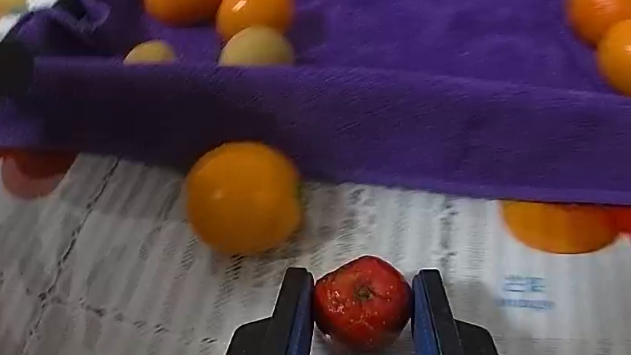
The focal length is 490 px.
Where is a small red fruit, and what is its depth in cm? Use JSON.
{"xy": [363, 298], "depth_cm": 10.9}
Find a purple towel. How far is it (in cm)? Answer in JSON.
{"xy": [399, 52], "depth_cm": 20.0}
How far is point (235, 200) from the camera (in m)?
0.129
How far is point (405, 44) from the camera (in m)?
0.204
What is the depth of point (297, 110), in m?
0.144
